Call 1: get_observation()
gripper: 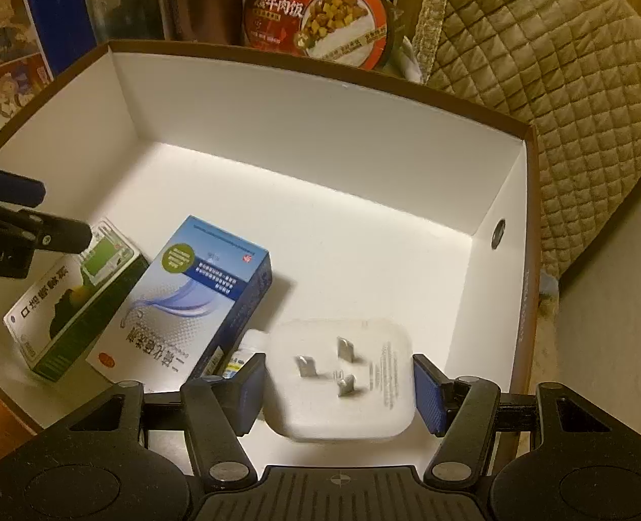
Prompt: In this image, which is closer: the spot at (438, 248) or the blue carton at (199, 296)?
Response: The blue carton at (199, 296)

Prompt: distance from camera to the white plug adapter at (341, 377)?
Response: Around 4.8 in

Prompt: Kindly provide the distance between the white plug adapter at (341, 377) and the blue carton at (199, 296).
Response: Around 4.8 in

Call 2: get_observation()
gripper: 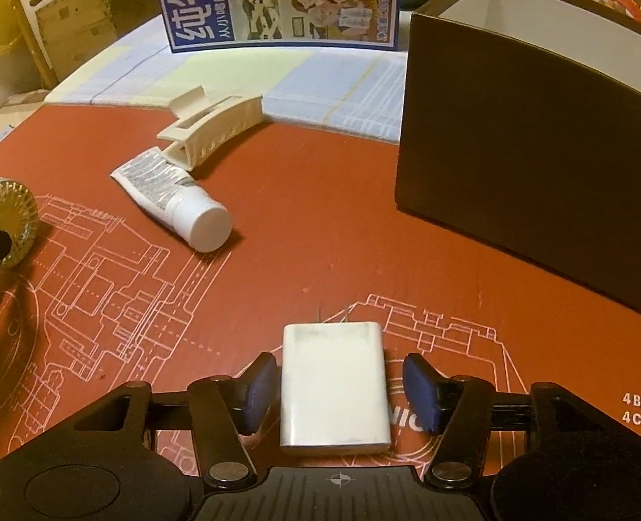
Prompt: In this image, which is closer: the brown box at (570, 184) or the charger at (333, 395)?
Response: The charger

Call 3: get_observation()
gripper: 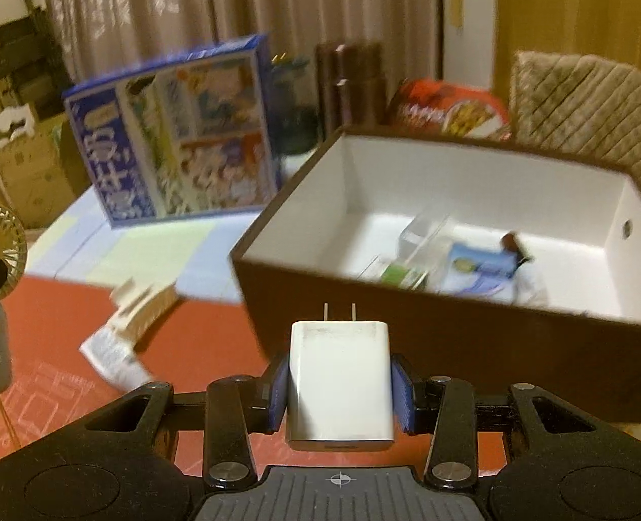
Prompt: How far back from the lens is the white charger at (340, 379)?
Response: Around 4.9 in

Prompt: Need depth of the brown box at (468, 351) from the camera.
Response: Around 8.8 in

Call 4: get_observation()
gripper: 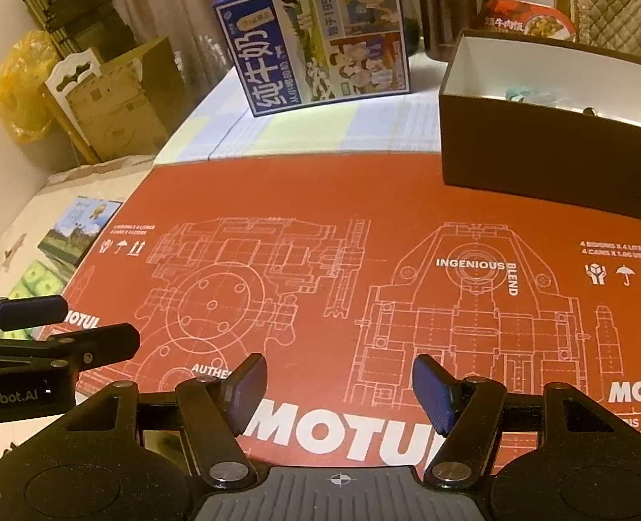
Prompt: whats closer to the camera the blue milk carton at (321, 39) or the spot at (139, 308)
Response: The spot at (139, 308)

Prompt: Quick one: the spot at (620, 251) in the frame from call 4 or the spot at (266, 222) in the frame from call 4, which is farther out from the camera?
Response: The spot at (266, 222) in the frame from call 4

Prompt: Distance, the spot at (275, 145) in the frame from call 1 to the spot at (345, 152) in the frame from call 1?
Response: Around 2.3 in

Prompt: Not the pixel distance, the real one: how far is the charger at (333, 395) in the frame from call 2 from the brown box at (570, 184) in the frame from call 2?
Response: Around 5.5 in

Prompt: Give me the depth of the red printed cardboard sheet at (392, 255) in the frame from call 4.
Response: Around 14.9 in

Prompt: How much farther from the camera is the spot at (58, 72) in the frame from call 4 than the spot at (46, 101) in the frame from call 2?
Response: 30.2 in

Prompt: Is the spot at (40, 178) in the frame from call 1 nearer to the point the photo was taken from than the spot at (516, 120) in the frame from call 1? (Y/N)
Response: N

